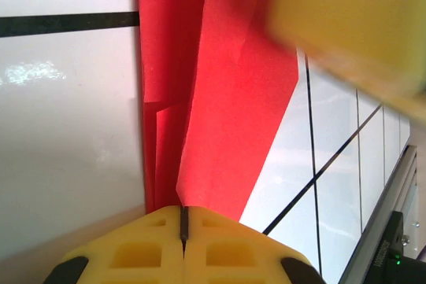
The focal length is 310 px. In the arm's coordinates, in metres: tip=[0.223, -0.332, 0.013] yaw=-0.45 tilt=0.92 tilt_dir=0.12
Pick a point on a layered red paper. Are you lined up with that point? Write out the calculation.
Layered red paper: at (228, 60)
Where the gripper would land if it went straight down: (167, 216)
Gap right in the picture ≈ 0.023 m
Gap up in the picture ≈ 0.051 m
Picture right, in the arm's axes = (cos(yaw), sin(yaw)) = (cos(-0.45), sin(-0.45)) = (0.900, -0.435)
Picture up, in the arm's axes = (-sin(yaw), cos(yaw)) = (0.435, 0.900)
Move = gap right × picture right + gap up × picture up = 0.023 × (0.900, -0.435) + 0.051 × (0.435, 0.900) = (0.043, 0.036) m
New position = tip + move = (0.223, -0.332) + (0.043, 0.036) = (0.266, -0.296) m
Distance to move = √(0.043² + 0.036²) = 0.056 m
Lined up (within 0.02 m)? 0.056 ≥ 0.02, so no
